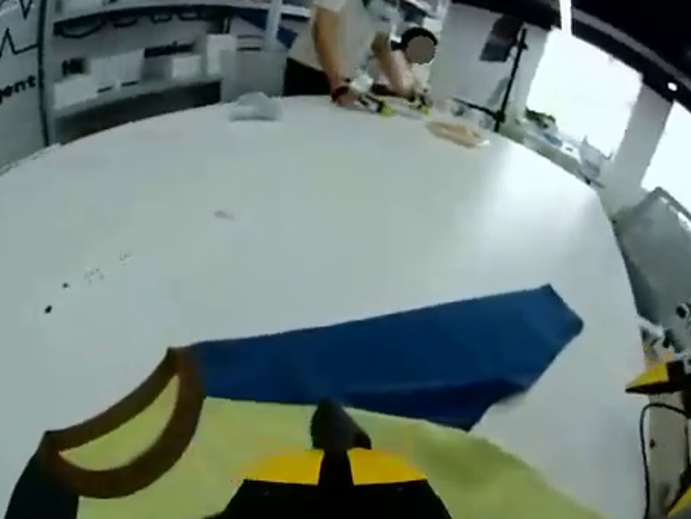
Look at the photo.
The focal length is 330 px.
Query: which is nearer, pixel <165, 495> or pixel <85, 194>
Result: Pixel <165, 495>
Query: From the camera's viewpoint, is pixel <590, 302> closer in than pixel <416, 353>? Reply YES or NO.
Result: NO
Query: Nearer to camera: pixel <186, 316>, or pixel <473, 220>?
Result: Pixel <186, 316>
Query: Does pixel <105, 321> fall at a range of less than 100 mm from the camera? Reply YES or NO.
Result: NO
